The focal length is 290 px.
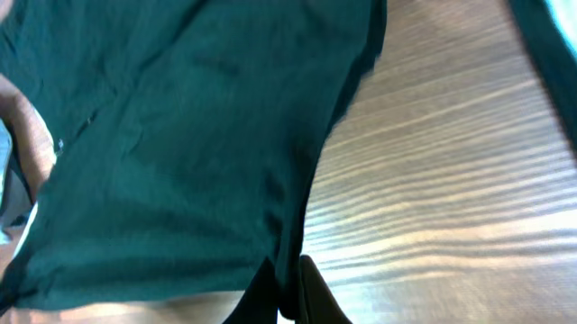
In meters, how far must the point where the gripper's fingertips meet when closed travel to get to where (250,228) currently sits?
0.21

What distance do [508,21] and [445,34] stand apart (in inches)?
1.67

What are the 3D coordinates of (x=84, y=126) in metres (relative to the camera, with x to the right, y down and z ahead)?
(-0.265, -0.045, 0.381)

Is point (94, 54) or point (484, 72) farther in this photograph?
point (94, 54)

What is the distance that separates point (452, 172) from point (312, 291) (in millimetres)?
232

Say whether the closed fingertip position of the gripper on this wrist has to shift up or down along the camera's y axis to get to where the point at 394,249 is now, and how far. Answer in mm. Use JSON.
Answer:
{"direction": "down", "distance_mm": 51}

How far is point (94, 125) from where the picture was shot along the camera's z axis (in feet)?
1.22

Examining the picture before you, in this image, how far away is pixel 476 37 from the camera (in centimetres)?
23.0

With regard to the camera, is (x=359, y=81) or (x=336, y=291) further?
(x=336, y=291)

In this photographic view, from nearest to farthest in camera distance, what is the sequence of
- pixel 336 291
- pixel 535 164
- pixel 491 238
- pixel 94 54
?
pixel 535 164 < pixel 491 238 < pixel 336 291 < pixel 94 54

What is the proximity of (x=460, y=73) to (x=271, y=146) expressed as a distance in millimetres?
174

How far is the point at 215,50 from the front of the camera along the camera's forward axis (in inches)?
11.57

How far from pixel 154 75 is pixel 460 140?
318 millimetres

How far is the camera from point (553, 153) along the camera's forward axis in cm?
22.3

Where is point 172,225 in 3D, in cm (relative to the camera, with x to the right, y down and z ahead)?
(-12.5, 7.1, 32.2)

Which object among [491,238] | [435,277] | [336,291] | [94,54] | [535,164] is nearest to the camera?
[535,164]

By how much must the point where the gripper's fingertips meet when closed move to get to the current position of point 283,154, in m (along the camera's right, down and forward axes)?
(-0.002, -0.041, 0.189)

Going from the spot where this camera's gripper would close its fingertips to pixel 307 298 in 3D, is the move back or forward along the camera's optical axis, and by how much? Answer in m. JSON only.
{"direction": "back", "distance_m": 0.031}

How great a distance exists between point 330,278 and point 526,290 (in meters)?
0.17

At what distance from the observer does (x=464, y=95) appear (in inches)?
9.43

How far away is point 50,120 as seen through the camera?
1.327ft

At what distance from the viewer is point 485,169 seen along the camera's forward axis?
0.794 feet

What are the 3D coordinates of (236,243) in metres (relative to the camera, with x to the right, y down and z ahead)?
(-0.051, 0.085, 0.302)

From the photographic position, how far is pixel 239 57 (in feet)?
0.94

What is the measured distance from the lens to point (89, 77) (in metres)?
0.36

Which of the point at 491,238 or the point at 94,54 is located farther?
the point at 94,54

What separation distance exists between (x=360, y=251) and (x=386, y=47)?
0.20 meters
